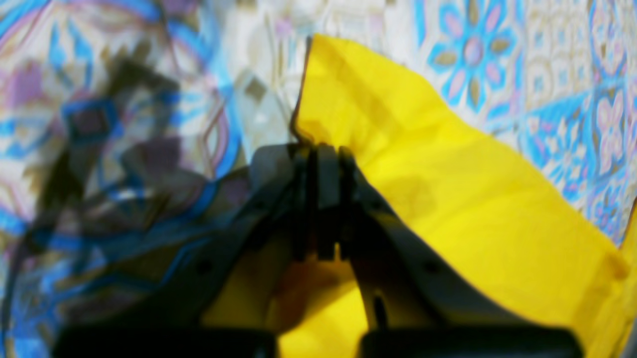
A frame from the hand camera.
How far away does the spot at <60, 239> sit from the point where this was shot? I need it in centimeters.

Approximately 8.7 cm.

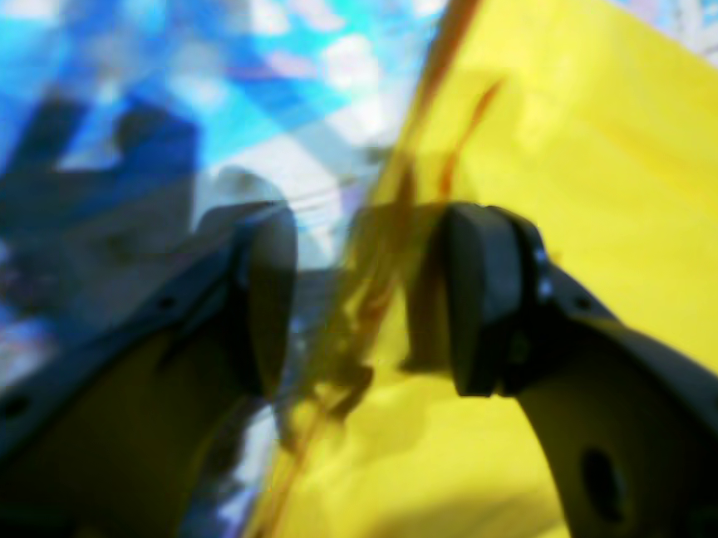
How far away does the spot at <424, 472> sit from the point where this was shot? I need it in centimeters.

Approximately 13.4 cm.

